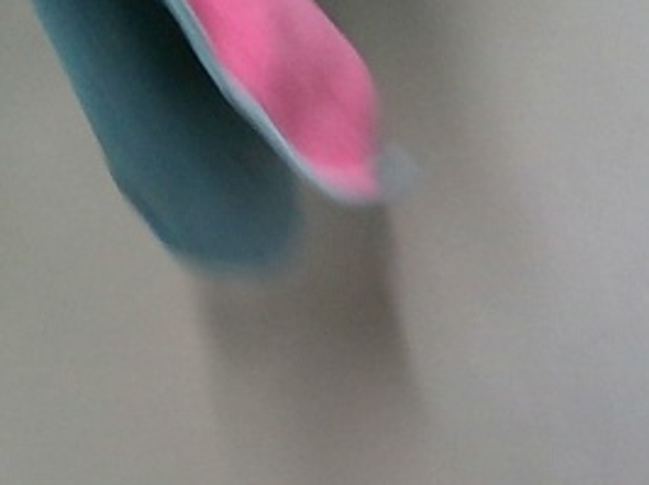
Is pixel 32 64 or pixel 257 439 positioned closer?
pixel 257 439

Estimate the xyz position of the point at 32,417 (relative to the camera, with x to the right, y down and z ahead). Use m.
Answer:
(-0.168, 0.104, 0.576)

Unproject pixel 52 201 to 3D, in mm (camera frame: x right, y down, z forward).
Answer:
(-164, -23, 624)

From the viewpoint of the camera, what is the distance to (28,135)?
64.8 cm

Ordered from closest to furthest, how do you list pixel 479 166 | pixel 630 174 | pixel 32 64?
pixel 630 174 < pixel 479 166 < pixel 32 64

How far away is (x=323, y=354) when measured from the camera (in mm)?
525

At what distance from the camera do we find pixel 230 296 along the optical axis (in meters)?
0.558

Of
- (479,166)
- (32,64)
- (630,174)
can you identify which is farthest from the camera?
(32,64)

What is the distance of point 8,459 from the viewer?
57.2 cm

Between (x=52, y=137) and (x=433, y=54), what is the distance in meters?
0.247

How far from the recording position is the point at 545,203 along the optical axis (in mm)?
511

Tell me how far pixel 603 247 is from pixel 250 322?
0.663 ft

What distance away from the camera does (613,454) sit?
17.77 inches

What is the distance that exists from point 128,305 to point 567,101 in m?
0.279

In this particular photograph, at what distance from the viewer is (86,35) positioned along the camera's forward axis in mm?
398

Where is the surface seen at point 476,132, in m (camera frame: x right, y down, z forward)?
(0.087, -0.062, 0.540)

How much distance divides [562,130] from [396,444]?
0.196 metres

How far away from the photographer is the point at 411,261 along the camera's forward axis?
0.526 meters

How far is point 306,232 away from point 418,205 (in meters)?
0.067

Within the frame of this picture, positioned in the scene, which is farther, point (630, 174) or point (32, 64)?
point (32, 64)

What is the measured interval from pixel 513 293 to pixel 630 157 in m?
0.098

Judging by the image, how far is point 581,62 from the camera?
1.746 feet
